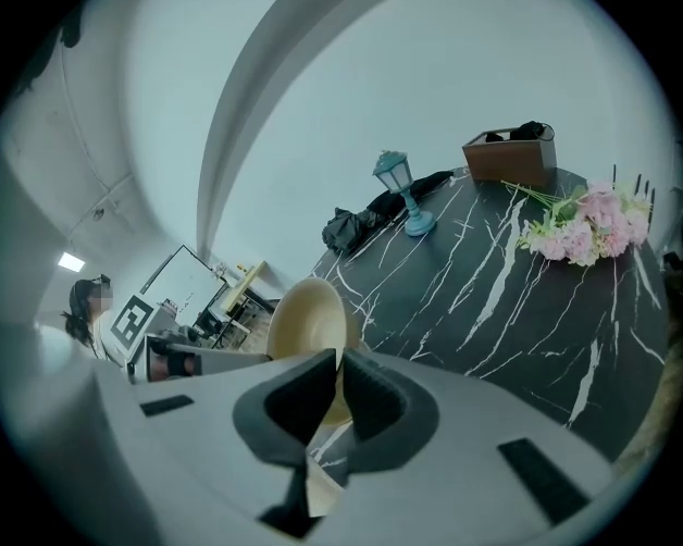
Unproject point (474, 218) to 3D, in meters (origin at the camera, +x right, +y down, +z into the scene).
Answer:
(0.266, -0.108, 0.266)

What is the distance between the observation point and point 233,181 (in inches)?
35.27

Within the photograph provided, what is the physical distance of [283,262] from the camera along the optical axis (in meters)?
1.47

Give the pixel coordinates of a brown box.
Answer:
[511,158]

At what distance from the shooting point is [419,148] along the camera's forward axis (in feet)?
1.51

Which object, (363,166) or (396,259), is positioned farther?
(363,166)

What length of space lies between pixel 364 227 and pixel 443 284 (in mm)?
330

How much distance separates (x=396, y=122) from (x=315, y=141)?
331 mm

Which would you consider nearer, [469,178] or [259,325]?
[469,178]

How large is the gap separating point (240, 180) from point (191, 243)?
68.92 inches

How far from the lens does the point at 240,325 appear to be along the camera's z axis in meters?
2.51

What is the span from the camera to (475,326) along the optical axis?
6.37 inches

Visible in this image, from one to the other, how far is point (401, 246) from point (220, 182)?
1320 mm

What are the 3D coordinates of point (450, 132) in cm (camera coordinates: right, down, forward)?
(36.0, -45.9, 37.5)

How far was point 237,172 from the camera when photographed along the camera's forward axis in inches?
32.50

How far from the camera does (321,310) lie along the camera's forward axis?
175mm

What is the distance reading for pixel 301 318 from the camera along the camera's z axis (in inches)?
7.20

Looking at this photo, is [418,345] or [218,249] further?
[218,249]
